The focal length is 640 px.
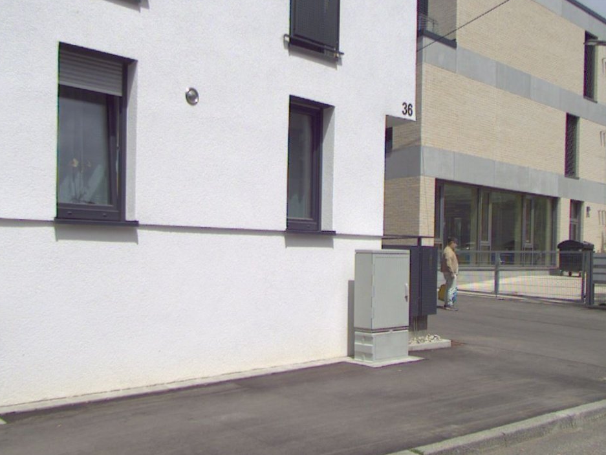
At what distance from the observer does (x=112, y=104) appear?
253 inches

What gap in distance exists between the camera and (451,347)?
956cm

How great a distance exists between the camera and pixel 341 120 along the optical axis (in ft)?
27.5

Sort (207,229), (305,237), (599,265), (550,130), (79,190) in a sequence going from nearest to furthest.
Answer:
(79,190) → (207,229) → (305,237) → (599,265) → (550,130)

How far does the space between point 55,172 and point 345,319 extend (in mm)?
4274

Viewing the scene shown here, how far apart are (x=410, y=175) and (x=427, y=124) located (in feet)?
5.44

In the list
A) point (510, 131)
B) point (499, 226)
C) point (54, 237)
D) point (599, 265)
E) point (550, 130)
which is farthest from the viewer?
point (499, 226)

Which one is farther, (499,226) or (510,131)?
(499,226)

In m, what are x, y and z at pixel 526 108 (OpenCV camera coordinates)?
(8.57, -4.41, 26.05)

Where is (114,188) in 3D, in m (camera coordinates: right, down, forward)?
(-1.87, -0.38, 6.22)

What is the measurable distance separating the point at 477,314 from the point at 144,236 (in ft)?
31.5

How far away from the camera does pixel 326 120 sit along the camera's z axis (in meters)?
8.42

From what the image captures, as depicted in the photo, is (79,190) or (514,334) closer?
(79,190)

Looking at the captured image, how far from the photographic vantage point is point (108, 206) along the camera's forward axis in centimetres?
628

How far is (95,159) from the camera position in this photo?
6.34 m

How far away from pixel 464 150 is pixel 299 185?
1567cm

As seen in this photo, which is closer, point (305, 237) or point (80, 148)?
point (80, 148)

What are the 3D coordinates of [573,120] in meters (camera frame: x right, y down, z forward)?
(11.71, -4.46, 29.49)

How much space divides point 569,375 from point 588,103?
25028mm

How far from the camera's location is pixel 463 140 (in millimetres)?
22936

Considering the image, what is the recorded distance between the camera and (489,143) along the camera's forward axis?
2409 centimetres

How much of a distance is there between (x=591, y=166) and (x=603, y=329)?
19.7m

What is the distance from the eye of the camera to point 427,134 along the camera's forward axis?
2141 centimetres
